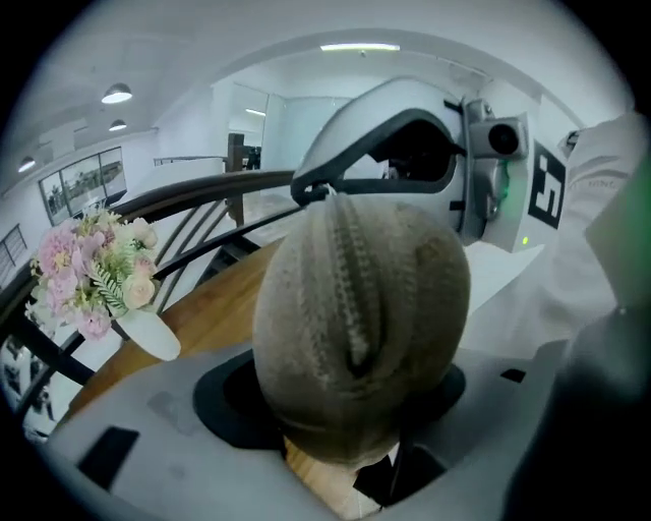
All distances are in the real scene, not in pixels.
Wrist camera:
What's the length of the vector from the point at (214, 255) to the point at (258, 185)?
The distance separating the point at (214, 255) and the point at (258, 185) is roughly 1.73 m.

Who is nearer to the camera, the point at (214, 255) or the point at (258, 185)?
Checking the point at (214, 255) against the point at (258, 185), the one with less depth is the point at (258, 185).

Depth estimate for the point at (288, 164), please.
The z-distance from the camera to the point at (288, 164) is 3.09 m.

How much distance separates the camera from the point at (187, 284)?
The point at (187, 284) is at a depth of 1.39 m.

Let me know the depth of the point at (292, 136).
From the viewpoint of this photo, the point at (292, 136) is 2.74 m away.

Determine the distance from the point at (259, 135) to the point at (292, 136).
The distance from the point at (259, 135) to the point at (292, 136) is 0.71 m.

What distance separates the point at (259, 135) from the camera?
In camera coordinates, the point at (259, 135) has a depth of 2.62 m.

